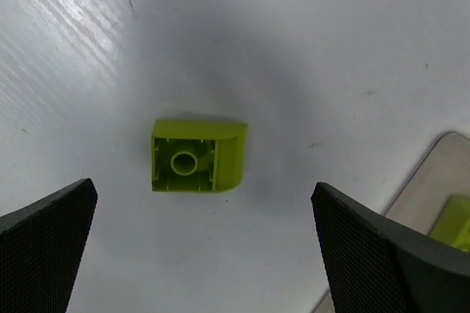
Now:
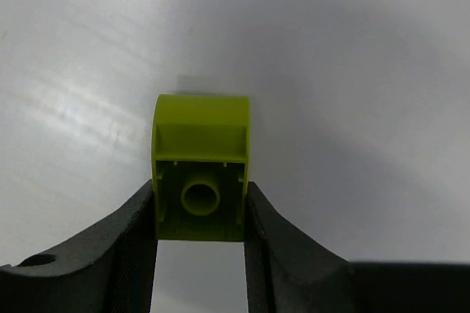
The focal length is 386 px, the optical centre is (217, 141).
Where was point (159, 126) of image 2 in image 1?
moved
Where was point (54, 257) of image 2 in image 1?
on the gripper
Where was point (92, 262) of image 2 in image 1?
on the gripper
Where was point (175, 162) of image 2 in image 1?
moved
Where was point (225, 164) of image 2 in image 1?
moved
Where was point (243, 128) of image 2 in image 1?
moved
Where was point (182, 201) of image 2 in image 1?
moved
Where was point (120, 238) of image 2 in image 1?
on the gripper
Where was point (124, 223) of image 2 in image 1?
on the gripper
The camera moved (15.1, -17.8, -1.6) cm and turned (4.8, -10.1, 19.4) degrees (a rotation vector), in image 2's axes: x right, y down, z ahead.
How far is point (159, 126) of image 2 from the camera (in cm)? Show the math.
Same point in image 1: it moved, so can't triangulate
Depth ≈ 12.1 cm
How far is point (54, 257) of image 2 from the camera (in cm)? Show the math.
Same point in image 1: it moves with the camera, so can't triangulate
Depth ≈ 7.6 cm
